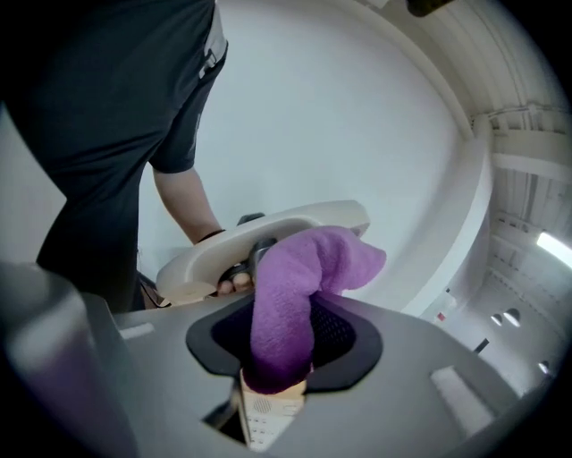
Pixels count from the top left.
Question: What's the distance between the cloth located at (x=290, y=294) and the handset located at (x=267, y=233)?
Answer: Approx. 5 cm

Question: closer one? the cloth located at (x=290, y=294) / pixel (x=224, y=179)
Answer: The cloth located at (x=290, y=294)

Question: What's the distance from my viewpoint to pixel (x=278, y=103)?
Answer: Approx. 51 cm

